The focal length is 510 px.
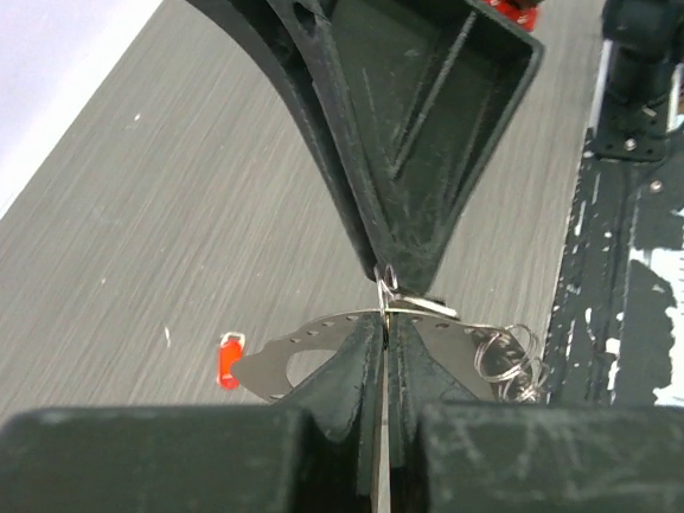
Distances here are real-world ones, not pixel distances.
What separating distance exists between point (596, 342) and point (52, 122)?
0.784 m

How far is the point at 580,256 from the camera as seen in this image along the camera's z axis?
476 mm

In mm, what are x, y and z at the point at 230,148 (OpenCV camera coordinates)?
(-140, -138, 673)

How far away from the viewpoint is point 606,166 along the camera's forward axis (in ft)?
1.686

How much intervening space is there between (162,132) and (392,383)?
2.324 ft

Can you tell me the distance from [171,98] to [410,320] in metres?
0.714

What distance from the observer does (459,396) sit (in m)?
0.082

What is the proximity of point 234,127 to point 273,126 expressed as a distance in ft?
0.183

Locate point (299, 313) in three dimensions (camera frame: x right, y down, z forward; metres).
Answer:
(-0.042, 0.058, 0.529)

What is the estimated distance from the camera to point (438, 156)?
142 millimetres

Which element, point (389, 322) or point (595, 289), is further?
point (595, 289)

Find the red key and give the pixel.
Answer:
(230,360)

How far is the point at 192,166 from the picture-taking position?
0.675 meters

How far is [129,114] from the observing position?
0.762m

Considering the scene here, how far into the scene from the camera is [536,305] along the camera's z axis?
465 mm

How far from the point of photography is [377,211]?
0.136 metres

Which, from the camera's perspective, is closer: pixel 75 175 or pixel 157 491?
pixel 157 491

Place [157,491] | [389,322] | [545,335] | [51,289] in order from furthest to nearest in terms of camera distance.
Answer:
[51,289]
[545,335]
[389,322]
[157,491]
